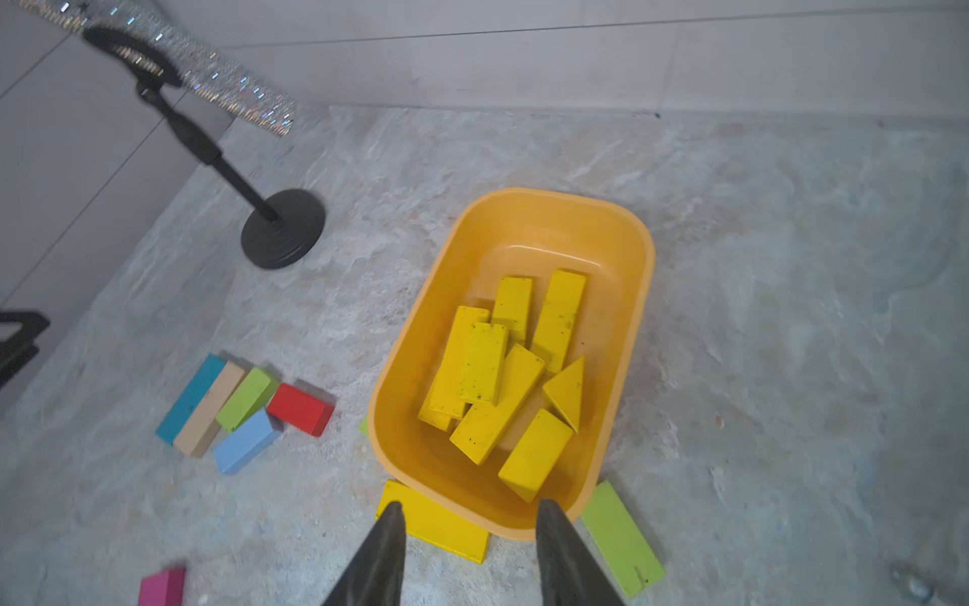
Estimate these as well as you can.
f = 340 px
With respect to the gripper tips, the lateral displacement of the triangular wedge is 7.3 cm right.
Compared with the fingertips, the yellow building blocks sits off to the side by 1.4 cm right.
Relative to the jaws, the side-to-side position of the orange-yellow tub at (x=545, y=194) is 6.4 cm right.
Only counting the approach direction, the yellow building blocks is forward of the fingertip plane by 15.6 cm.
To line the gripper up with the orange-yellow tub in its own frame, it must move 4.6 cm up.
